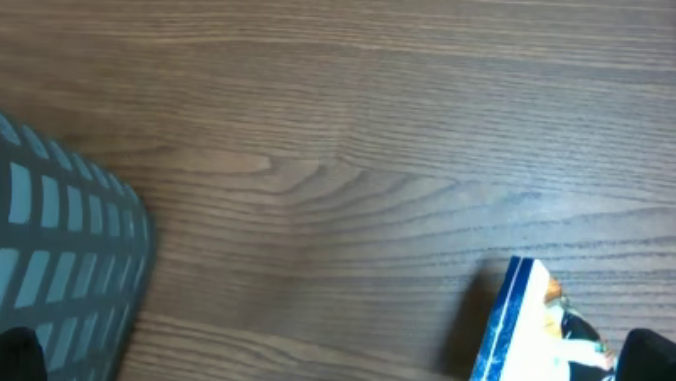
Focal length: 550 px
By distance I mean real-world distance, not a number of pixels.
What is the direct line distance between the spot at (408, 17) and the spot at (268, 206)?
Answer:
Looks like 7 inches.
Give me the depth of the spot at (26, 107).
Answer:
About 17 inches from the camera.
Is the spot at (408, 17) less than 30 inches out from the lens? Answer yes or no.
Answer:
yes
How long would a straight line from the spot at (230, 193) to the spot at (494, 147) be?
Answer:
Somewhere around 8 inches.
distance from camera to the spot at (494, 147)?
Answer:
That's 15 inches.
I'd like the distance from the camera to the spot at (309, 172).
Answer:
Around 16 inches.
